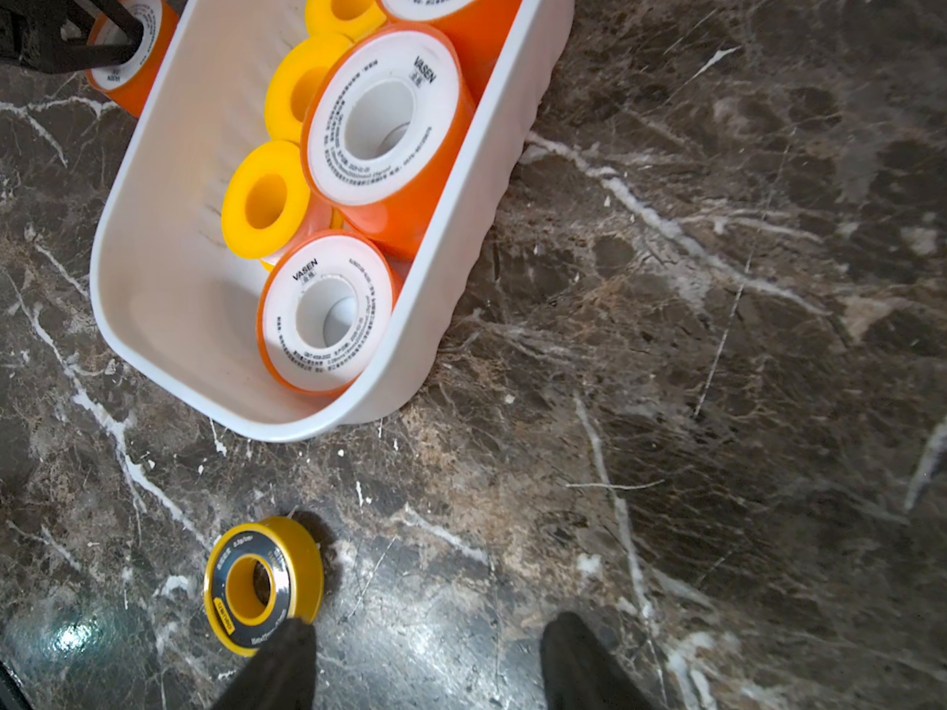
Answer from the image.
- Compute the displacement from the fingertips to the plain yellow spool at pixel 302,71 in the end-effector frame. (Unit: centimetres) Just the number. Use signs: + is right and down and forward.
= (-6.6, -12.2, 20.1)
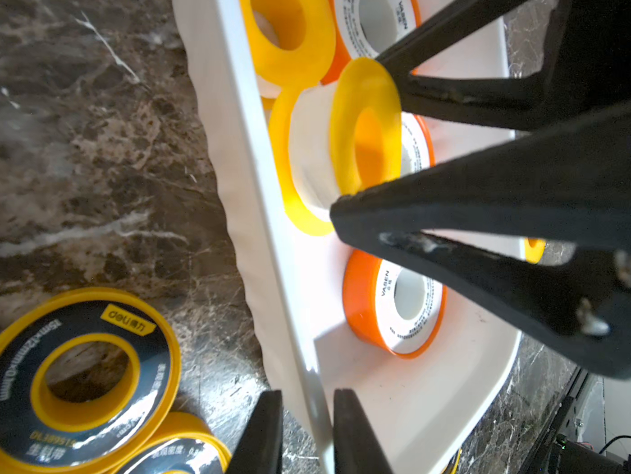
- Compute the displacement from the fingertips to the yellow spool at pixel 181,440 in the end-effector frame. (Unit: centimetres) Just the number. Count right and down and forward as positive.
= (-4.8, 3.1, 0.7)
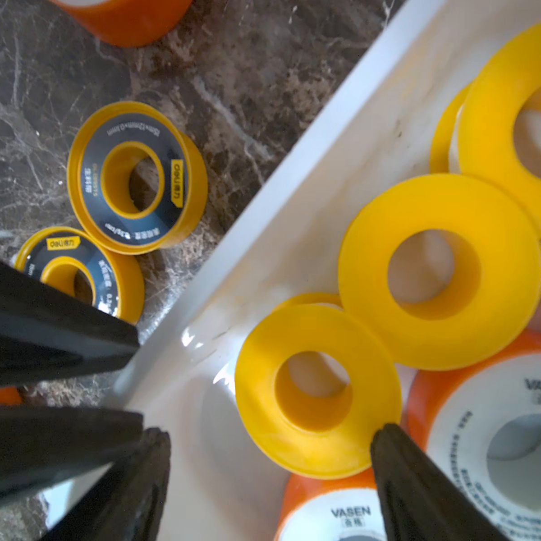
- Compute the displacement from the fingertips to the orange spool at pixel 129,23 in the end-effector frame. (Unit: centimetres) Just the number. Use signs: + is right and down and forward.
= (-5.8, -11.5, 8.5)
